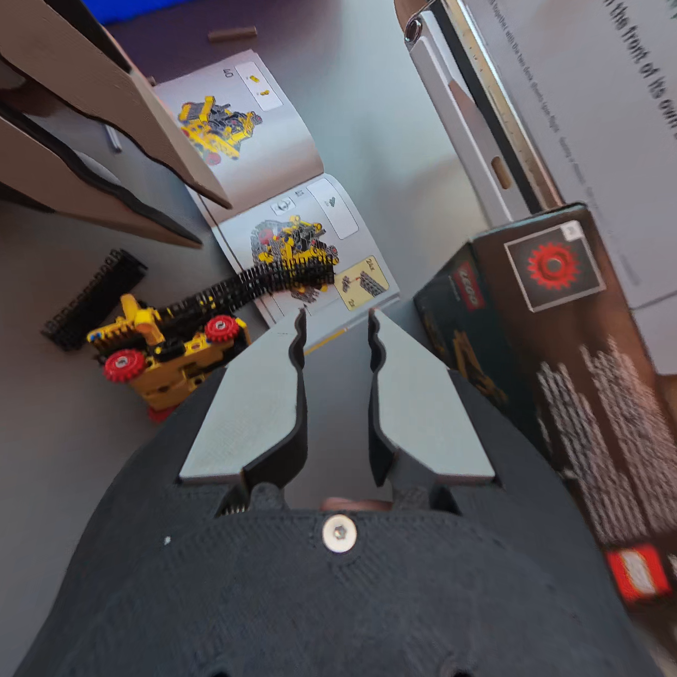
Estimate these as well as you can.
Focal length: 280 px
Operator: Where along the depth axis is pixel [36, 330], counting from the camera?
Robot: 20cm.
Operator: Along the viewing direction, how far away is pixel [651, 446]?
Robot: 10cm.
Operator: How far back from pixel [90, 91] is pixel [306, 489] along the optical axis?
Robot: 9cm.
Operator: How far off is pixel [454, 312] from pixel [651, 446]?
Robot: 9cm.
